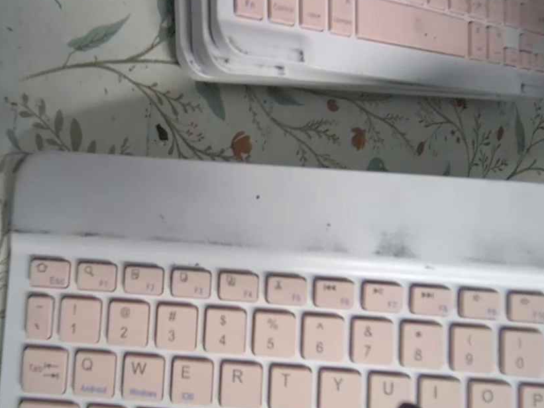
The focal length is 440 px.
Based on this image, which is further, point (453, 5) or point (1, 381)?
point (453, 5)

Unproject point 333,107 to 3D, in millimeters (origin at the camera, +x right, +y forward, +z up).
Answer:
(29, 246, 48)

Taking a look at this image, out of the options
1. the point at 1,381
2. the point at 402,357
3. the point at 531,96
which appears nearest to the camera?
the point at 1,381

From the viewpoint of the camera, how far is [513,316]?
0.17 meters

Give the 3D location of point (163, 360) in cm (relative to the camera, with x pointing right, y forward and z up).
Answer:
(-3.7, 14.6, -4.9)

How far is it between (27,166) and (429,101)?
0.24 meters

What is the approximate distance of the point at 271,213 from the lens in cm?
15.4

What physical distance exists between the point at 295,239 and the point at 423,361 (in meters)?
0.06

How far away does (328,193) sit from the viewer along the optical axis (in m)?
0.16

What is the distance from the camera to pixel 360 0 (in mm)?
215

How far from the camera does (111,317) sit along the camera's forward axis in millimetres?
143

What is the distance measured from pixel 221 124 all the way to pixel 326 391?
0.11 meters

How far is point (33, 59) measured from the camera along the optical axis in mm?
147

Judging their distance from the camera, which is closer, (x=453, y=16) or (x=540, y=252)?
(x=540, y=252)

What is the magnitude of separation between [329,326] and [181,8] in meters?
0.12

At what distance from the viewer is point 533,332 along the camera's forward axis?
17.5 centimetres

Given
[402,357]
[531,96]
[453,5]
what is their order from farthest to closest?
[531,96] > [453,5] > [402,357]

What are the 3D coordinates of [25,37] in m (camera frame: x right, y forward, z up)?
(-0.090, 0.144, 0.057)

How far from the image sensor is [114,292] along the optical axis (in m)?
0.14

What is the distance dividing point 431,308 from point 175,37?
5.36 inches

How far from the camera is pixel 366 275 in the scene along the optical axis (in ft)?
0.53

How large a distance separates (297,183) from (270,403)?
6.9 centimetres

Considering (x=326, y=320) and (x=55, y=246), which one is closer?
(x=55, y=246)
